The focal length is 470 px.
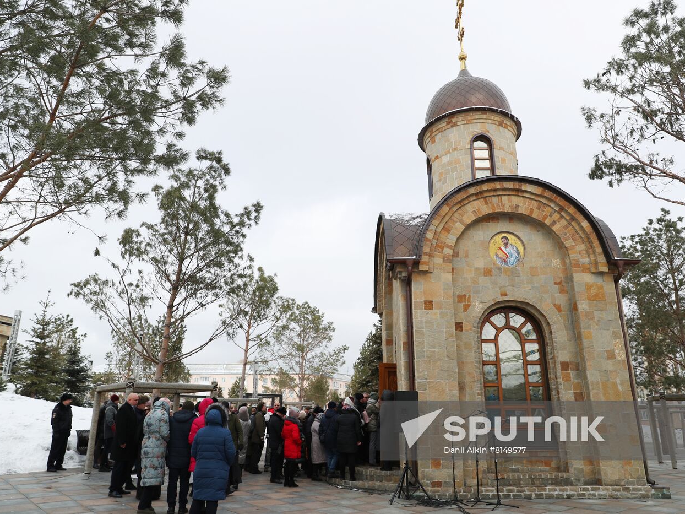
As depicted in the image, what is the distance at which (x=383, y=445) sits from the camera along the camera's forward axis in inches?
395

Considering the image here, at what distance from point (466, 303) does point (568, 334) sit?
7.74 ft

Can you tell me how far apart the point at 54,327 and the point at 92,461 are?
14595mm

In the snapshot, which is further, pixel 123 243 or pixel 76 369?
pixel 76 369

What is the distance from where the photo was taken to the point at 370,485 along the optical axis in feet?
31.1

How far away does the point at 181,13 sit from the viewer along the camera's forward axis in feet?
25.4

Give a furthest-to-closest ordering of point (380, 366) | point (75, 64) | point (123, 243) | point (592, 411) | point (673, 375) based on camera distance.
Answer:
point (673, 375) → point (123, 243) → point (380, 366) → point (592, 411) → point (75, 64)

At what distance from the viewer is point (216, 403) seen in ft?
21.0

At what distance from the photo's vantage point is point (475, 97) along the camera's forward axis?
14.6 meters

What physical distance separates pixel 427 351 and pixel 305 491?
3684 millimetres

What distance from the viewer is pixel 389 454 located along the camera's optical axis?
32.8 ft

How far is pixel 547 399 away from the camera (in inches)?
408

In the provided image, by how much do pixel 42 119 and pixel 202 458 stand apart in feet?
19.0

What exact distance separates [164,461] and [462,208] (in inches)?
316

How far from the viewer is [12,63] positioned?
6.66m

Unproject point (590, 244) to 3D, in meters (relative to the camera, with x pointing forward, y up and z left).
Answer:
(10.79, 0.29, -5.78)

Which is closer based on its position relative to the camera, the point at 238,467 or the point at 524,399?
the point at 238,467

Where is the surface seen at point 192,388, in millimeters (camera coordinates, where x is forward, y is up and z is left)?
(10268, -2869, 3265)

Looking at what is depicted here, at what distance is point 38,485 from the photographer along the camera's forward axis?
8669 millimetres

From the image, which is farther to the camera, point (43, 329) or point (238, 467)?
point (43, 329)

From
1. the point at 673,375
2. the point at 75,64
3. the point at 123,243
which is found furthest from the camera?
the point at 673,375

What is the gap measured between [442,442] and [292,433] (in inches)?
121

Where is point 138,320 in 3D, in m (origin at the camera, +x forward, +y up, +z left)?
(16.22, -2.18, 7.00)
